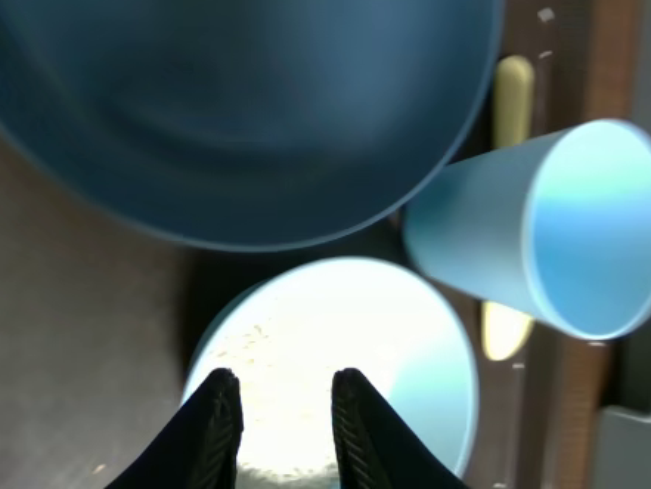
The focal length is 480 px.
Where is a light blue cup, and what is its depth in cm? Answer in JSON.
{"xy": [545, 220], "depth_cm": 20.4}
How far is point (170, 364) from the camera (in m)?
0.20
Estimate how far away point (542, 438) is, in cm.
26.2
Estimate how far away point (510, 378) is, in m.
0.26
